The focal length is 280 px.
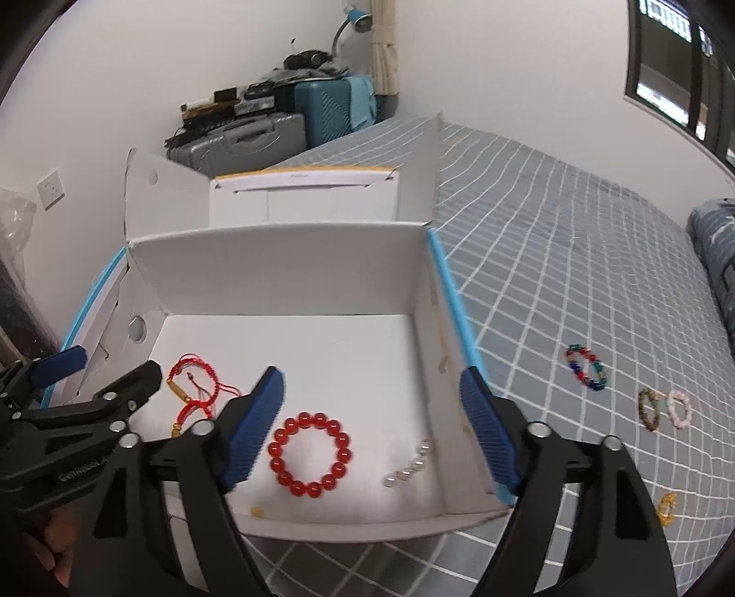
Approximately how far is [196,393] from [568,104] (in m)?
1.31

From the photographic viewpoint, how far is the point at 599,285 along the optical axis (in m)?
0.41

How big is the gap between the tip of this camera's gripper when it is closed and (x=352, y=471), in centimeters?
13.0

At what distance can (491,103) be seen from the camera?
868 mm

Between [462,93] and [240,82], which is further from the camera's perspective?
[462,93]

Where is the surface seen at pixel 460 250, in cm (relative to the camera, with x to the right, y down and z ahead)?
(13.7, -7.8, 44.2)

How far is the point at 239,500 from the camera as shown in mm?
172

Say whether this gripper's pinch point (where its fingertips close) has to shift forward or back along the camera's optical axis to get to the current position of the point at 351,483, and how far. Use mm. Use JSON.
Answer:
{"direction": "forward", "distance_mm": 65}

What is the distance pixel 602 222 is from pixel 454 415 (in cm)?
80.9

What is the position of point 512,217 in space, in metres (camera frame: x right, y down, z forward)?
(0.308, -0.182, 0.564)

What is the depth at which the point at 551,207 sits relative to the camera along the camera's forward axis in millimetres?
633

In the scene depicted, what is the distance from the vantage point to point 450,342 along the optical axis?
0.608 ft

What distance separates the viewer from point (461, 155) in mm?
817

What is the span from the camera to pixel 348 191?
452 mm

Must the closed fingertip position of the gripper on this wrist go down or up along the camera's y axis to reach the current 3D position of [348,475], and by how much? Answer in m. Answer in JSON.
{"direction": "down", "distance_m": 0.109}

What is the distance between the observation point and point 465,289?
0.37 meters

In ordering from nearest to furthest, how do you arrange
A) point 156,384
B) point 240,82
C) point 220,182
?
point 156,384 → point 220,182 → point 240,82

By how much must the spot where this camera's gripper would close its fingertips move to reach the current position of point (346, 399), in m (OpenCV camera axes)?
(-0.028, 0.057, 0.121)

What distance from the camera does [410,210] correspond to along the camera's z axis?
348 mm

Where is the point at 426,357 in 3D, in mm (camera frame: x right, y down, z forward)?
(48, 55, 258)

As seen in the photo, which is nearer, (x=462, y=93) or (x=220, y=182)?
(x=220, y=182)

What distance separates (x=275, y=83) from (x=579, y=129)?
1.14m

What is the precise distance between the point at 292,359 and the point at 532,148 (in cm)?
114.4

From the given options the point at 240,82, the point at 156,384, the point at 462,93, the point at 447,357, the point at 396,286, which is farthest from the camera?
the point at 462,93

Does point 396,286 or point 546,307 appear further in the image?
point 546,307

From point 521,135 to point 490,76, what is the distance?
275 millimetres

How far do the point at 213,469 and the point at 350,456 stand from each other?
0.17 m
